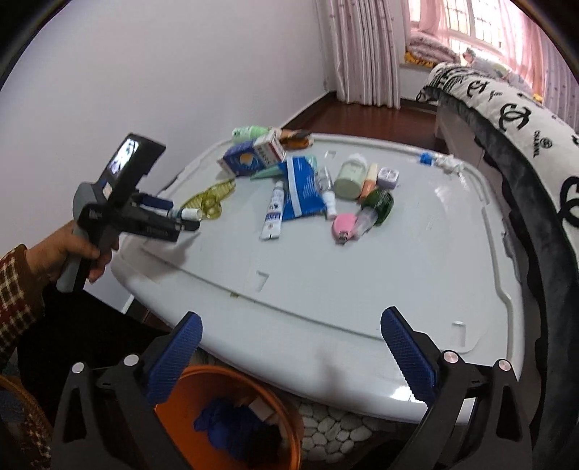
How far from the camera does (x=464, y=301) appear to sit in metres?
0.185

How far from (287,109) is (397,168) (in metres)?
1.180

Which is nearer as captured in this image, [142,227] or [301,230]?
[142,227]

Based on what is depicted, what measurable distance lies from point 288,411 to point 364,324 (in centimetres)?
16.9

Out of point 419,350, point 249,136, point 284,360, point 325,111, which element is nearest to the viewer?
point 419,350

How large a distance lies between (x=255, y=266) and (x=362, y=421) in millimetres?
430

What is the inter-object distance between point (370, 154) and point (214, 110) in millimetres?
694

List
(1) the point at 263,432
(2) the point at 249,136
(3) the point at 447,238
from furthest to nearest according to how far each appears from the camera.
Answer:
(2) the point at 249,136 > (1) the point at 263,432 > (3) the point at 447,238

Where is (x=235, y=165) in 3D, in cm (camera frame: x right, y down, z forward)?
(-10.2, -15.6, 37.3)

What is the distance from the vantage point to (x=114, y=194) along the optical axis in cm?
16.5

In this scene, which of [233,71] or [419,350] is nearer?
[419,350]

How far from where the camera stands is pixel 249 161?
0.362 meters

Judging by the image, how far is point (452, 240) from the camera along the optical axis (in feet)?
0.780

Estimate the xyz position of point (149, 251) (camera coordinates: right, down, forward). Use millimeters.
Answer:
(-232, 1, 311)

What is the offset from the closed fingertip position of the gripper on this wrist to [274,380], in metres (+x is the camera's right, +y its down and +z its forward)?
(-0.018, 0.083, 0.052)

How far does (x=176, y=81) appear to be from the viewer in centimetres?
51.5

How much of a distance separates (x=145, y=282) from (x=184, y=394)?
202 millimetres

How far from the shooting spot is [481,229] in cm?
23.7

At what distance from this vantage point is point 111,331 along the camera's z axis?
26.1cm

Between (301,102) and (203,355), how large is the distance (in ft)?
5.319

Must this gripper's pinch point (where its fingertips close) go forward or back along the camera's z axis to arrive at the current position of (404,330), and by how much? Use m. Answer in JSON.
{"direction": "back", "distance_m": 0.043}

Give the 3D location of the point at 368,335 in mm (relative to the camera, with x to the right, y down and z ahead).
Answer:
(72, 79, 190)

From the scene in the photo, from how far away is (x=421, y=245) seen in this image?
0.242 metres

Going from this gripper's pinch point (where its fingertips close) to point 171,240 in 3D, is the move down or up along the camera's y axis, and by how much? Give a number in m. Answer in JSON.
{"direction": "up", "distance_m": 0.049}

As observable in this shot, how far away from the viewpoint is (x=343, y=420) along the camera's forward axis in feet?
1.261

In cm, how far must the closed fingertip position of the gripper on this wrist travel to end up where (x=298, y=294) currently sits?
10.3

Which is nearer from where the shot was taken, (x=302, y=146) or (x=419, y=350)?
(x=419, y=350)
